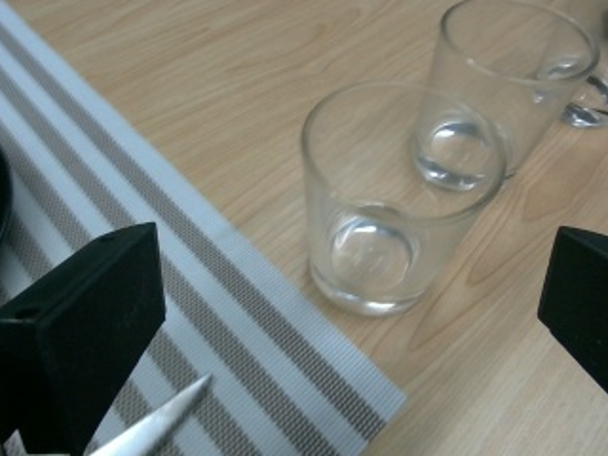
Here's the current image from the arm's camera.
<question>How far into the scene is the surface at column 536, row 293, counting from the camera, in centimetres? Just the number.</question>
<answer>20.9</answer>
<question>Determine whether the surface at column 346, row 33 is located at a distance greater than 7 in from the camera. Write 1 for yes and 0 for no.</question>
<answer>1</answer>
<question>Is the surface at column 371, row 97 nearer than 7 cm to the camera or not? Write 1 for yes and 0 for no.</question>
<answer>0</answer>
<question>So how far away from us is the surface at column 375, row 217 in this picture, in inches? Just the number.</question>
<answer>5.1</answer>
